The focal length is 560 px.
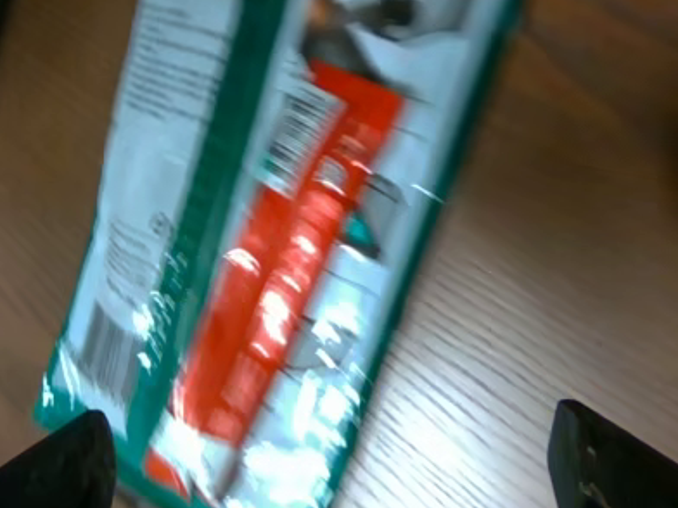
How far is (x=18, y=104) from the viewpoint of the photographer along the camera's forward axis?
255mm

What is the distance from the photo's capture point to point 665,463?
73mm

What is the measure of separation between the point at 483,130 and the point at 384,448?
0.104 meters

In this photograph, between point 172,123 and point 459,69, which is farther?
point 172,123

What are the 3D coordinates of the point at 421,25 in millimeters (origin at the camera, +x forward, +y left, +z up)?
(158, -23, 65)

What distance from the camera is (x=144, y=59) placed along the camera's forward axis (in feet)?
0.671

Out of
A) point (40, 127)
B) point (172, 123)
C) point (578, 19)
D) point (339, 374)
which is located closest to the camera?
point (578, 19)

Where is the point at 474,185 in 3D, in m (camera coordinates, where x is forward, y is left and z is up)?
(0.165, -0.039, 0.020)

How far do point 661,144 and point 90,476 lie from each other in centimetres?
14.7

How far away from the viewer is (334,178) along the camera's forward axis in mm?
167

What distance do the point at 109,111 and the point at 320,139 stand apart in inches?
4.37

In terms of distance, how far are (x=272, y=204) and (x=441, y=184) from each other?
52mm

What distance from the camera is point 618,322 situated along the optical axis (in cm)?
15.0

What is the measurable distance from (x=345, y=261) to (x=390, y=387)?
4.4 centimetres

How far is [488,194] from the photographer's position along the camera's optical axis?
6.42 inches

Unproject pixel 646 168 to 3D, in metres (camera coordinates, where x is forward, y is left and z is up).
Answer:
(0.145, -0.078, 0.022)

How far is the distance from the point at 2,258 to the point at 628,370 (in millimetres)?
270

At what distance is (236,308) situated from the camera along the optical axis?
0.182 meters

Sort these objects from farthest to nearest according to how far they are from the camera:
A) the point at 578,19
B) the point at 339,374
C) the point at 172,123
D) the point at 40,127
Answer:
the point at 40,127 → the point at 172,123 → the point at 339,374 → the point at 578,19

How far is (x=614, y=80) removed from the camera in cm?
14.7

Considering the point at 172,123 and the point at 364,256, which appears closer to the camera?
the point at 364,256

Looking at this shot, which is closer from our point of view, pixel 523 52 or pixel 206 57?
pixel 523 52

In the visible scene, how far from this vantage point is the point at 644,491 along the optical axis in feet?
0.225
